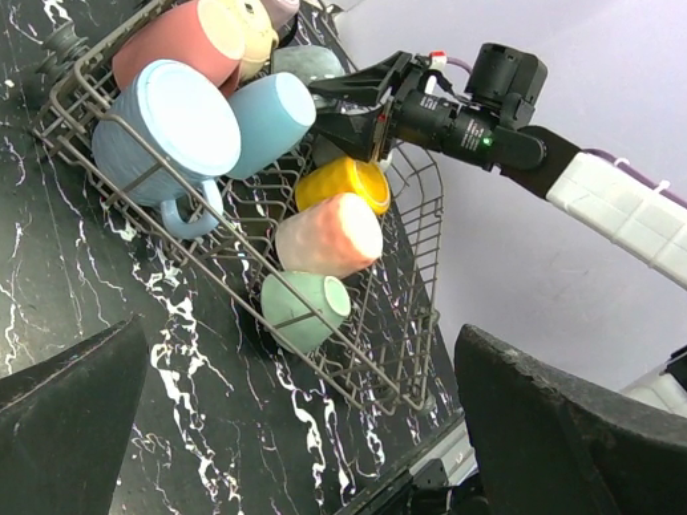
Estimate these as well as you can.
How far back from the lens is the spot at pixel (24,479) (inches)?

3.2 inches or so.

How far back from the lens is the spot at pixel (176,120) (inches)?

15.5 inches or so.

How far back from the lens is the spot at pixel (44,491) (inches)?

3.4 inches or so.

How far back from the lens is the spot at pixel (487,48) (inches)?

21.0 inches or so.

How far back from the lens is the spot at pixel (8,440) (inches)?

3.0 inches or so.

